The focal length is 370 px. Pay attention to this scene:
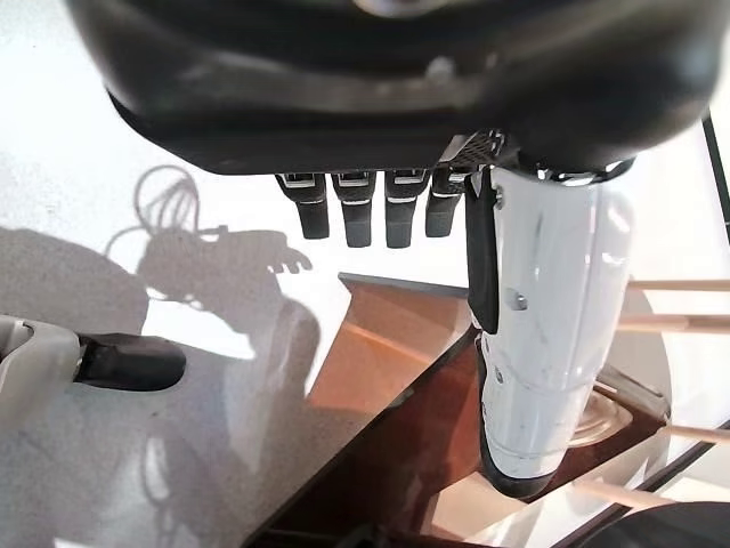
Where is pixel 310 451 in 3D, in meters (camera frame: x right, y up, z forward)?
(-0.083, -0.235, 0.476)

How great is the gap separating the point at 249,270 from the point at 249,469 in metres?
0.242

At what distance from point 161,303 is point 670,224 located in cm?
108.7

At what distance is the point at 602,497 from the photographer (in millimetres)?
722

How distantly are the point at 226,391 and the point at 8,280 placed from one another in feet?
0.792

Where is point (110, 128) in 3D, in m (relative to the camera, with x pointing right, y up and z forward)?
(-0.295, 0.156, 0.410)

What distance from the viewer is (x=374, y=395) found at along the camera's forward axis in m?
0.512

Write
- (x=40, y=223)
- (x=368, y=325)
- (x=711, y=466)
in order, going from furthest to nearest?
1. (x=711, y=466)
2. (x=368, y=325)
3. (x=40, y=223)

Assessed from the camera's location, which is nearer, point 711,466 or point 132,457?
point 132,457

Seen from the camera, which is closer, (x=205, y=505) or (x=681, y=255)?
(x=205, y=505)

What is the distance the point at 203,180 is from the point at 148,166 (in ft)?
0.191

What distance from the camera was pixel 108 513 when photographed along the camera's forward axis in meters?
0.388

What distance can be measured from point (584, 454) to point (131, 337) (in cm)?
45.7

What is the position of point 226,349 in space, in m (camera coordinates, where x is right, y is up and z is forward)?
(-0.179, -0.098, 0.446)

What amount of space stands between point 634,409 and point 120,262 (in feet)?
1.683

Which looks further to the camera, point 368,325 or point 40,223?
point 368,325

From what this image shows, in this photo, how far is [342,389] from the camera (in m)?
0.498

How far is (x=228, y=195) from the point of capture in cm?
46.0

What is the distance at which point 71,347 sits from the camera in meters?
0.315

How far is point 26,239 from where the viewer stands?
370 millimetres

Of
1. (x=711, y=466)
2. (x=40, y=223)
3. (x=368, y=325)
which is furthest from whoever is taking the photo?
(x=711, y=466)

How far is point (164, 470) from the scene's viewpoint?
1.350 feet

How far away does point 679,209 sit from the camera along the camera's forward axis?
928 mm
